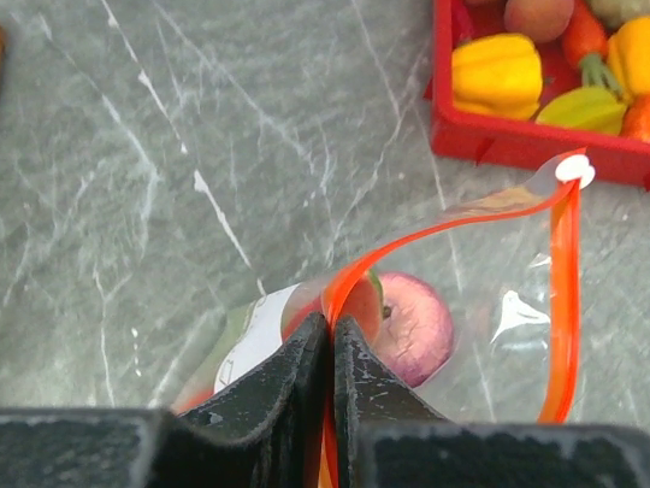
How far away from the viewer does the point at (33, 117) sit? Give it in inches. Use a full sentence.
The camera sees the point at (33, 117) at a depth of 18 inches.
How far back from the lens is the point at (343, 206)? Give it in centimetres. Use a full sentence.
Relative to the camera, the point at (343, 206) sits at a depth of 46 centimetres.
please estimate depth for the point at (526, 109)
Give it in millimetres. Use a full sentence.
From the lens, the point at (526, 109) is about 470 millimetres away.
